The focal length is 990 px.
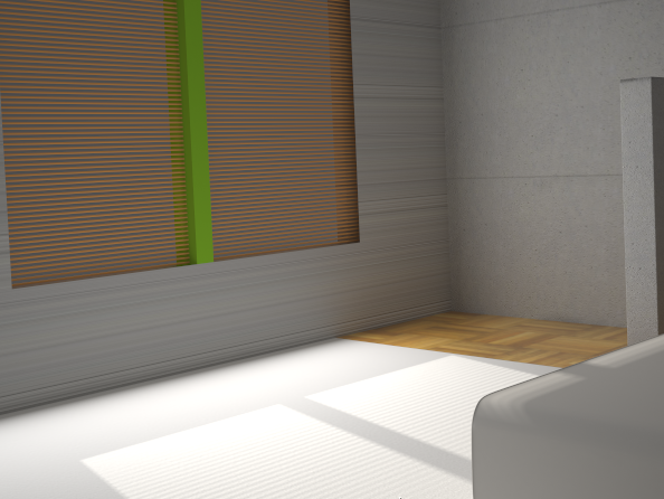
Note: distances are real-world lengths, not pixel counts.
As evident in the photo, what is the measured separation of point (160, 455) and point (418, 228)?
3.83 metres

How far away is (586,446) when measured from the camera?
2849 millimetres

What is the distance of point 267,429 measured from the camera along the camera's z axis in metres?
4.82

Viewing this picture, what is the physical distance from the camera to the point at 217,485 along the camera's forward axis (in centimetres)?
402

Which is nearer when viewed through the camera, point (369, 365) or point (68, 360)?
point (68, 360)

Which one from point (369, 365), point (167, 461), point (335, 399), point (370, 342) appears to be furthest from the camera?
point (370, 342)

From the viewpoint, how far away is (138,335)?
5.94 m

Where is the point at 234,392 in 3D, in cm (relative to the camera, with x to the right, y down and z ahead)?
(-55, 80, 562)

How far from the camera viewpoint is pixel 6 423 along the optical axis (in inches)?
202

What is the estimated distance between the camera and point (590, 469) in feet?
9.34

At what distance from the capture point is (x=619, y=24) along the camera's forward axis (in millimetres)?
6891

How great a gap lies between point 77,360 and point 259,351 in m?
1.40

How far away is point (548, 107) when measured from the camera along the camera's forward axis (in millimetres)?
7353

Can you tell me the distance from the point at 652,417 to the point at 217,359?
3.93 metres

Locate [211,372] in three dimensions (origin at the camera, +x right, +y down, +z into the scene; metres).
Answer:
(-0.75, 0.76, 6.19)

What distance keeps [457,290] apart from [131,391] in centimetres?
325

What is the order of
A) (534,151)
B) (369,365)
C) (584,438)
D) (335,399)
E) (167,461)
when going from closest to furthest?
1. (584,438)
2. (167,461)
3. (335,399)
4. (369,365)
5. (534,151)

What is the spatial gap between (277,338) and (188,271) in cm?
91

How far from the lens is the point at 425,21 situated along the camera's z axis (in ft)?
25.6

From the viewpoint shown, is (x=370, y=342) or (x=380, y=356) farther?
(x=370, y=342)

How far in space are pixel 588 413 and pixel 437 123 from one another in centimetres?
527

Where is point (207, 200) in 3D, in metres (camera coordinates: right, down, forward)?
(-0.80, -0.31, 6.29)
